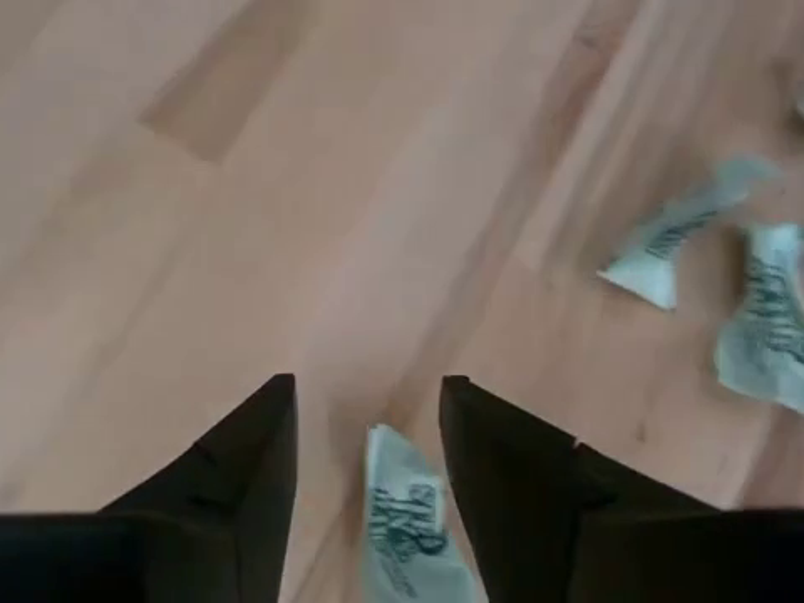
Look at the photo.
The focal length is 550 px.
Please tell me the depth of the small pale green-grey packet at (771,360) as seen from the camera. The small pale green-grey packet at (771,360) appears at a camera distance of 14.8 centimeters.
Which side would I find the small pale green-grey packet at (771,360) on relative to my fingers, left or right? Relative to my fingers, the small pale green-grey packet at (771,360) is on my right.
